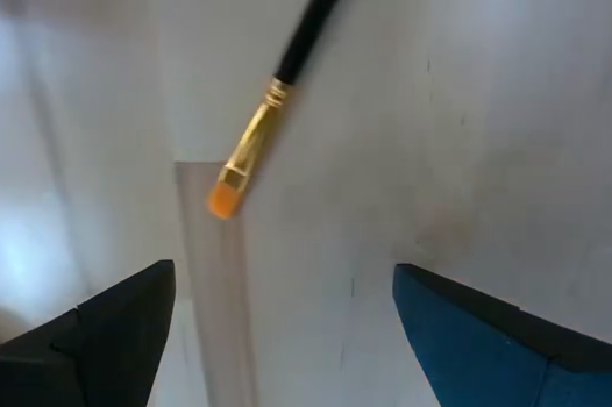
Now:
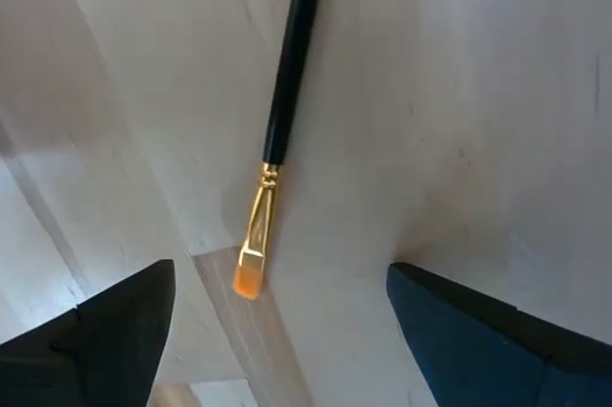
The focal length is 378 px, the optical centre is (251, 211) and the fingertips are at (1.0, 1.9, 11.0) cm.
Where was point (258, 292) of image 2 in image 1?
[231, 213]
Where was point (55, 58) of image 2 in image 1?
out of view
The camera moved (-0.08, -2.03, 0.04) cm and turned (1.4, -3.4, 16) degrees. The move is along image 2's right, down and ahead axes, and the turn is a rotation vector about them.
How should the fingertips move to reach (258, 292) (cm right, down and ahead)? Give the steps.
Match in image 1: (231, 213)
Lens distortion: small
Without the rotation = (231, 213) rotated by (-1.4, 3.4, -16) degrees = (256, 224)
Shift in y = 224 - 292 = -68 px
Pixels from centre = 224 - 211 = 13 px
Depth = (focal length * move down - pixels from centre * move ahead) / shift = (378 * (-2.03) - 13 * 0.04) / (-68) = (-767.34 - 0.52) / (-68) = -767.86 / (-68) = 11.3 cm
Right of the camera = (x - centre x) * depth / focal length = (258 - 251) * 11.3 / 378 = 0.2 cm
Down from the camera = (y - centre y) * depth / focal length = (292 - 211) * 11.3 / 378 = 2.4 cm
From the fingertips = (right, down, depth) - fingertips = (0.2, 2.4, 11.3) - (1.0, 1.9, 11.0) = (-0.8, 0.5, 0.3) cm
Between the fingers? yes
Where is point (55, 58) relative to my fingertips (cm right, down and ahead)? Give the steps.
Match in image 1: out of view, so can't triangulate
Depth by eye: about 9.9 cm
Right of the camera = (x - centre x) * depth / focal length = (55 - 251) * 9.9 / 378 = -5.1 cm
Down from the camera = (y - centre y) * depth / focal length = (58 - 211) * 9.9 / 378 = -4.0 cm
From the fingertips = (right, down, depth) - fingertips = (-5.1, -4.0, 9.9) - (1.0, 1.9, 11.0) = (-6.1, -5.9, -1.1) cm
Between the fingers? no
